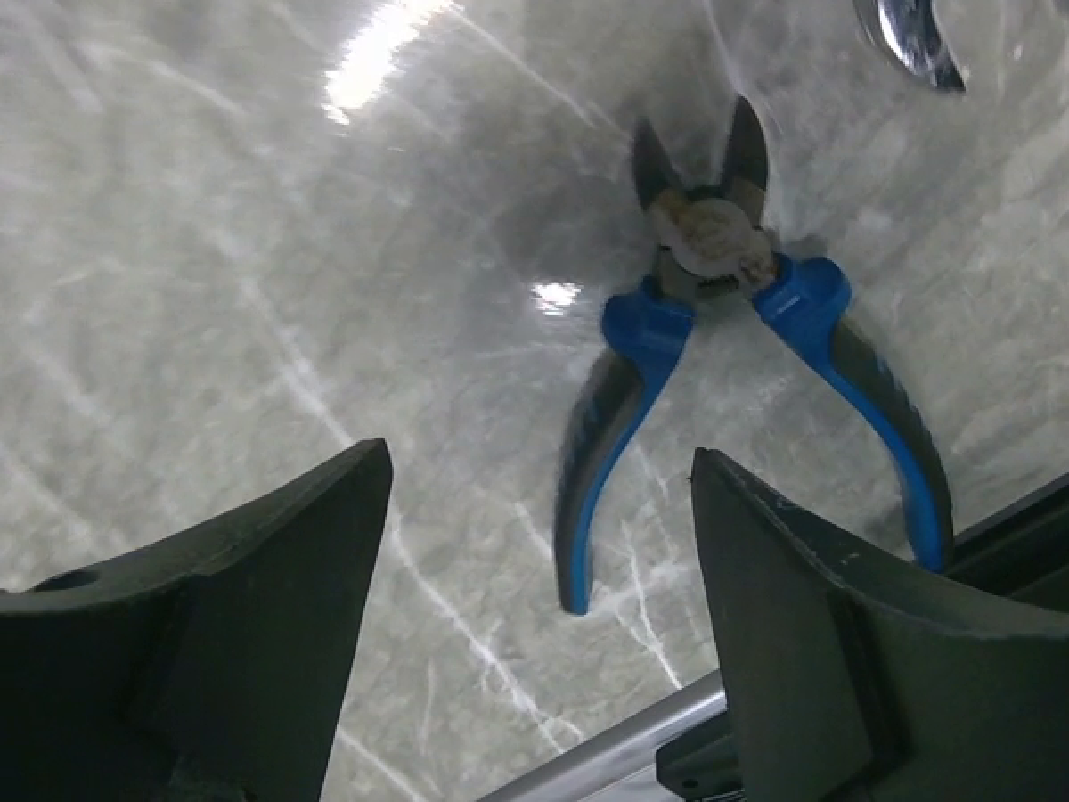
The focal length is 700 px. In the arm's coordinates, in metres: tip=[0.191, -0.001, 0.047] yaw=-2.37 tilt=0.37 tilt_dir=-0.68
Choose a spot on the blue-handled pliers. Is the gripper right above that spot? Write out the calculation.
Blue-handled pliers: at (715, 250)
Going straight down, the gripper lands at: (554, 363)
Gap right in the image ≈ 0.036 m
Gap up in the image ≈ 0.039 m
Image right, in the arm's axes = (cos(yaw), sin(yaw)) = (cos(-2.37), sin(-2.37)) = (-0.717, -0.697)
Image up, in the arm's axes = (-sin(yaw), cos(yaw)) = (0.697, -0.717)
Move = gap right × image right + gap up × image up = 0.036 × (-0.717, -0.697) + 0.039 × (0.697, -0.717) = (0.001, -0.053) m
Target = tip + move = (0.191, -0.001) + (0.001, -0.053) = (0.192, -0.054) m
Distance to move = √(0.001² + (-0.053)²) = 0.053 m
Lined up (within 0.02 m)? 0.053 ≥ 0.02, so no
